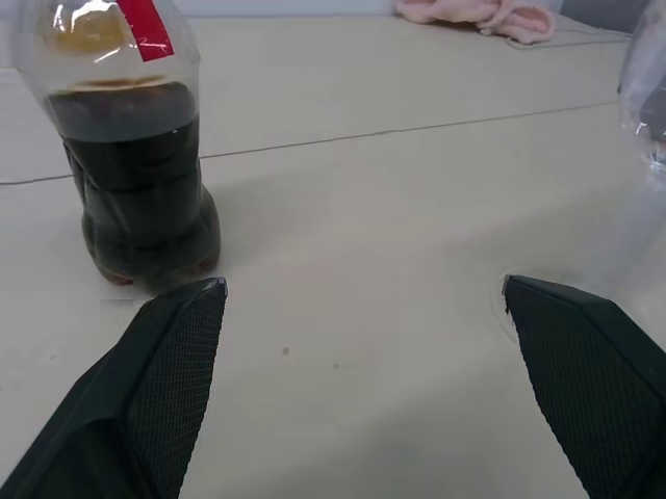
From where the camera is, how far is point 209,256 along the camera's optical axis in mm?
198

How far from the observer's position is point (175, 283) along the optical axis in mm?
188

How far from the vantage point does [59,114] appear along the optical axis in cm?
13.1

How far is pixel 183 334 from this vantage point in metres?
0.075

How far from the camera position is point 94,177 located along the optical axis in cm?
14.9

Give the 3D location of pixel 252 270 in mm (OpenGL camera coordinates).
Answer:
(-42, -9, -215)

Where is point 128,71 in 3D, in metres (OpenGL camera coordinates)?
(-0.065, 0.058, -0.130)

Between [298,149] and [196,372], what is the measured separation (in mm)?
250

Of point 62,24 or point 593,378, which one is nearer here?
point 593,378

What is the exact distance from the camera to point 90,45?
0.126 metres

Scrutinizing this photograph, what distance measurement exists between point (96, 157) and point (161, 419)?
11.2 centimetres

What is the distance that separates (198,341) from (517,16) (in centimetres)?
75.1

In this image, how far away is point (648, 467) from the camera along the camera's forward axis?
0.058m

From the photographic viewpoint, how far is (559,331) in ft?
0.261

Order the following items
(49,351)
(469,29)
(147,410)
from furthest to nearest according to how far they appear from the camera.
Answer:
(469,29) > (49,351) > (147,410)

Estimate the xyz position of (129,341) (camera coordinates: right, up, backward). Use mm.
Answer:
(-34, -15, -68)

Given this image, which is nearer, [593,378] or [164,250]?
[593,378]

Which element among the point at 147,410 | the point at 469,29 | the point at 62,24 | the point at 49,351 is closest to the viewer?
the point at 147,410

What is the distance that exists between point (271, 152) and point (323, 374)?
0.600 feet

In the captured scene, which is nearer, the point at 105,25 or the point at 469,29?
the point at 105,25

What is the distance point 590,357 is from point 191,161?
14.7cm

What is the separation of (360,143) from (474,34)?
453 millimetres

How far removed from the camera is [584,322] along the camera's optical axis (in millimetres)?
72
